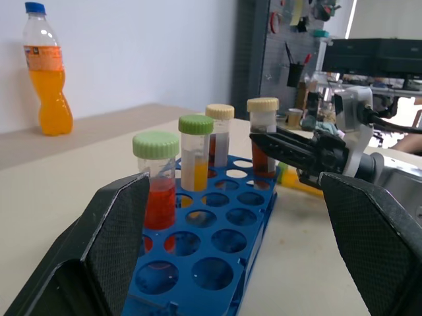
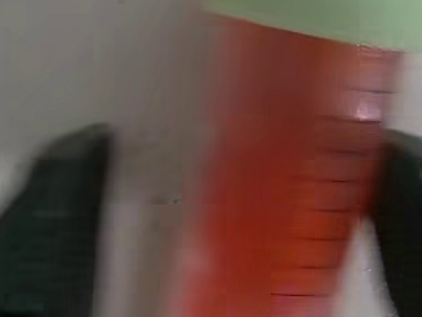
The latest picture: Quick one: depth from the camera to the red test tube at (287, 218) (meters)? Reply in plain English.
It's about 0.087m away.

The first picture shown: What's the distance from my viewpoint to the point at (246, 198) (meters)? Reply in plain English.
Looks like 0.270m.

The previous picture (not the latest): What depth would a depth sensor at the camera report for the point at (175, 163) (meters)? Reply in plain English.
0.198m, roughly.

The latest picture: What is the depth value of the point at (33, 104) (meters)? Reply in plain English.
0.099m or so.

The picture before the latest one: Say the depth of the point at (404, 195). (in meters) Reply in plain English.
Roughly 0.265m.

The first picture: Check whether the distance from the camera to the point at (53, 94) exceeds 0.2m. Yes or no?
yes

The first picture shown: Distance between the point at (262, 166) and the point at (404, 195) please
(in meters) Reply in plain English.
That's roughly 0.148m.

